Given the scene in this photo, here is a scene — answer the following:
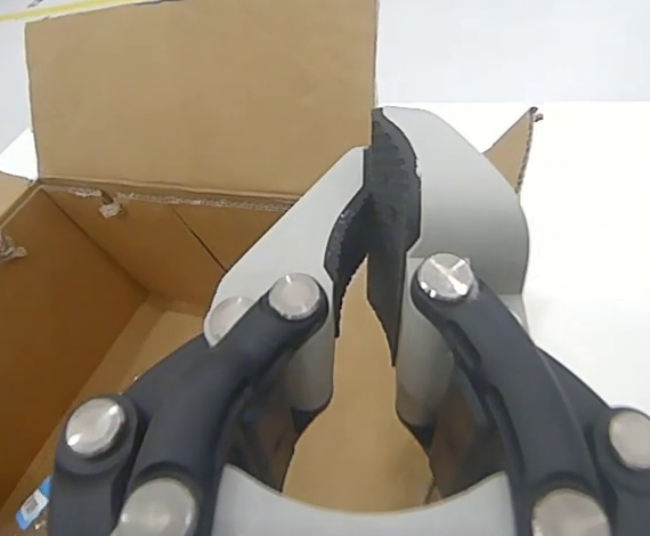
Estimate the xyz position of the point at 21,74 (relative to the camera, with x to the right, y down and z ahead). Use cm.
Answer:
(-156.8, -97.2, 276.7)

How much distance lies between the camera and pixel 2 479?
1.501 ft

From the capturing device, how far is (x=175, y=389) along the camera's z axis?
78mm

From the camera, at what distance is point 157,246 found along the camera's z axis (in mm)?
425

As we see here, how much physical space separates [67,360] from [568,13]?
1571 millimetres

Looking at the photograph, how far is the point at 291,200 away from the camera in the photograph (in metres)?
0.30

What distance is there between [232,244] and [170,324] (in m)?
0.17

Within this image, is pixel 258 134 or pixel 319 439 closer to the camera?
pixel 258 134

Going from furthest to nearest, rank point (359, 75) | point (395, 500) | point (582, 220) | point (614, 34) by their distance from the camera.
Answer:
point (614, 34) > point (582, 220) > point (395, 500) > point (359, 75)

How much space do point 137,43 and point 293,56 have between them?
0.12m

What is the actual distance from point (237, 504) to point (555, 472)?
3.6 cm

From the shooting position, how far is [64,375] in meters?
0.48

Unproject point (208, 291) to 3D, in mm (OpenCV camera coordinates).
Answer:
(-95, 17, 459)

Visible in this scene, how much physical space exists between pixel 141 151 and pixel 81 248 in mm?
153

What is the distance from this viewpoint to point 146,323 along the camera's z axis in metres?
0.52

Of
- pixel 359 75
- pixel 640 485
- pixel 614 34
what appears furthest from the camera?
pixel 614 34

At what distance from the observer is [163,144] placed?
34.3cm

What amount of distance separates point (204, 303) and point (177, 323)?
0.117ft

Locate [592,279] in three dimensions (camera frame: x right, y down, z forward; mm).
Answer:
(184, 11, 374)

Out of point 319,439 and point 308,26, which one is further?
point 319,439

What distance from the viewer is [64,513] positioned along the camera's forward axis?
0.07 metres

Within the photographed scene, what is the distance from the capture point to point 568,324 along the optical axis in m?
0.37

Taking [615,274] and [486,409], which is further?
[615,274]
